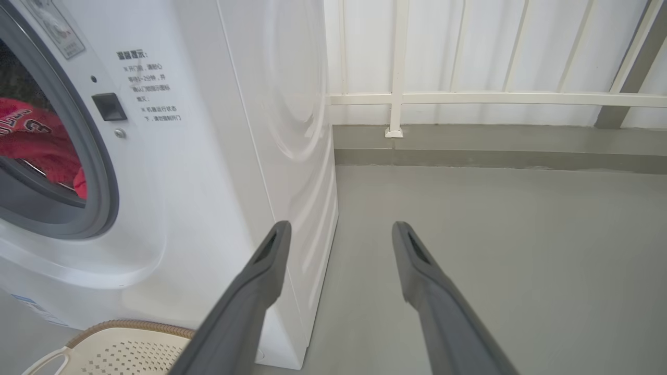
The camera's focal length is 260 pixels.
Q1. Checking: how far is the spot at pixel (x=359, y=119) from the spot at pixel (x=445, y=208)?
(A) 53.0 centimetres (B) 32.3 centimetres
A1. A

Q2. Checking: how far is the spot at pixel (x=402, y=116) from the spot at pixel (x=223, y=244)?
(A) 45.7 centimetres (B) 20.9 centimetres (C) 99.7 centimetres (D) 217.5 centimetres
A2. C

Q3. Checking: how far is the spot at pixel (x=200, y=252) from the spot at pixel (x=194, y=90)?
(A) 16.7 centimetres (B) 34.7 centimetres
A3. A

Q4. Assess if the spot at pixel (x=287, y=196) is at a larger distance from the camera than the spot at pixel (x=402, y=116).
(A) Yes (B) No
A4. B

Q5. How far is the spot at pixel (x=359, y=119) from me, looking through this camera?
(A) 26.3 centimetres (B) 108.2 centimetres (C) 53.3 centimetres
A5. B

